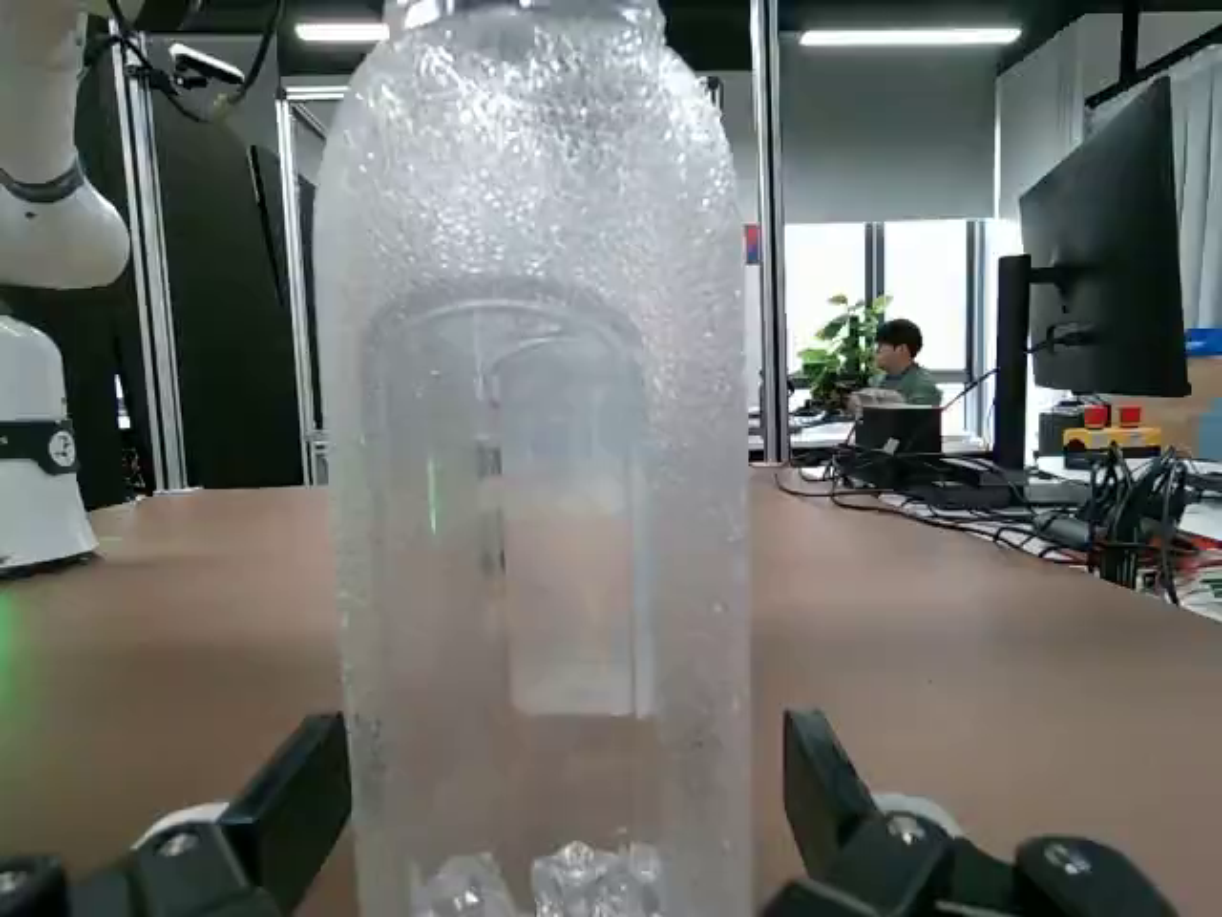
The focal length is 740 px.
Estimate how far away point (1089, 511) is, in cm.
67.9
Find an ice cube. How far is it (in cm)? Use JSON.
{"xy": [468, 887], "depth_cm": 13.3}
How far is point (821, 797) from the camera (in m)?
0.113
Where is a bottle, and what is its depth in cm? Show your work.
Location: (527, 237)
Endpoints: (333, 461), (744, 456)
Apparent span = √((744 − 333)² + (461 − 456)²) = 411 px
True span ≈ 7.2 cm
Distance from the camera = focal length × true span / apparent span = 740 × 7.2 / 411 = 13.0 cm
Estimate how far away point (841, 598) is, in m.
0.556
